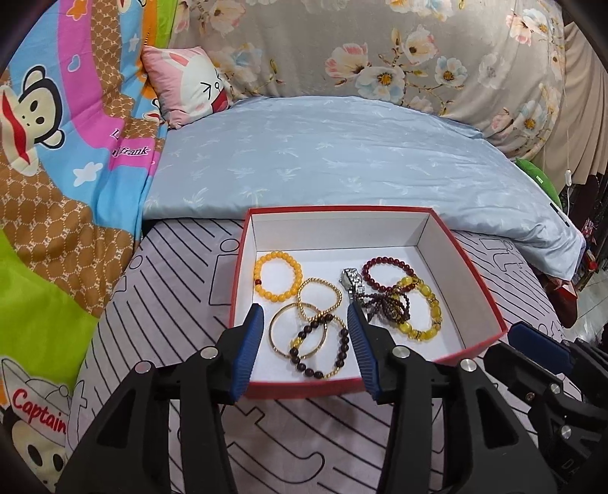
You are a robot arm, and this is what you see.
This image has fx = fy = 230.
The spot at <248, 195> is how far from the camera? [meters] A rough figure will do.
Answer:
It's 0.32 m away.
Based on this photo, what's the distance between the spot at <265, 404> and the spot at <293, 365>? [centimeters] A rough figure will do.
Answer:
I get 4 cm.
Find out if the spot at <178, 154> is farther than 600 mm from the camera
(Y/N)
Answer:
N
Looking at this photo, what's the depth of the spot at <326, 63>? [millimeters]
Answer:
The camera is 748 mm from the spot at <326, 63>.
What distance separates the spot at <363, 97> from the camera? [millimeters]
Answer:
About 872 mm from the camera.
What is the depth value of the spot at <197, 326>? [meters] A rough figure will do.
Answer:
Its depth is about 0.21 m.
